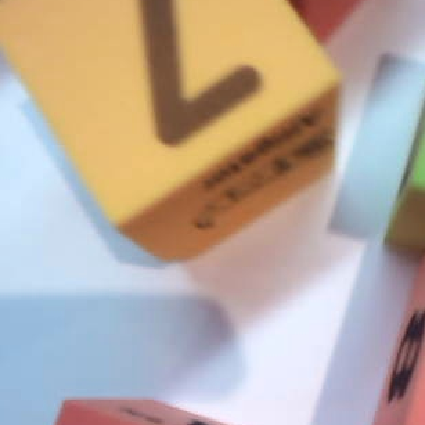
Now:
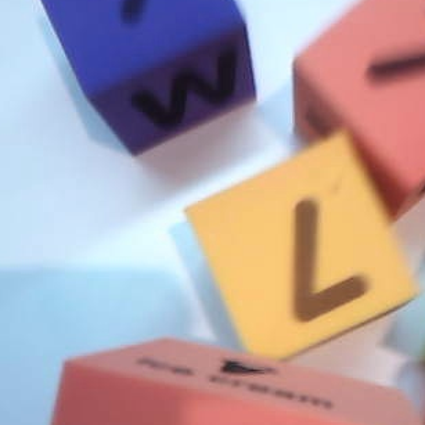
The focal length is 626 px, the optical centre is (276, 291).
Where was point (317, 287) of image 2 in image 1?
[187, 92]
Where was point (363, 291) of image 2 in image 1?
[254, 90]
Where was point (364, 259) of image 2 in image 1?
[255, 43]
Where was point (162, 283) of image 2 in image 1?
[25, 176]
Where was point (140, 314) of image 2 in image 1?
[0, 222]
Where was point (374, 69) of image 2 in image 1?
out of view
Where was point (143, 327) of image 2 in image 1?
[6, 238]
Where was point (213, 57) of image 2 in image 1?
out of view
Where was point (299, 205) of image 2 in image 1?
out of view
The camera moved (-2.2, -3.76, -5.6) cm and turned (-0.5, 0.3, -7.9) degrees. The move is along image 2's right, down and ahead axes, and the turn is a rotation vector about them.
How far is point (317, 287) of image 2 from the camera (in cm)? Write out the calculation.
Same point in image 1: (187, 92)
Lens distortion: small
Without the rotation = (187, 92) rotated by (0.5, -0.3, 7.9) degrees = (212, 75)
Disparity in y = 75 - 287 = -212 px
Pixels from centre = 75 - 291 = -216 px
Depth = (focal length * move down - pixels from centre * move ahead) / disparity = (626 * (-3.76) - (-216) * (-5.6)) / (-212) = (-2353.76 - 1209.6) / (-212) = -3563.36 / (-212) = 16.8 cm
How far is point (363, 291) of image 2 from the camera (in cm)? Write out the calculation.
Same point in image 1: (254, 90)
Lens distortion: small
Without the rotation = (254, 90) rotated by (0.5, -0.3, 7.9) degrees = (279, 83)
Disparity in y = 83 - 291 = -208 px
Pixels from centre = 83 - 291 = -208 px
Depth = (focal length * move down - pixels from centre * move ahead) / disparity = (626 * (-3.76) - (-208) * (-5.6)) / (-208) = (-2353.76 - 1164.8) / (-208) = -3518.56 / (-208) = 16.9 cm
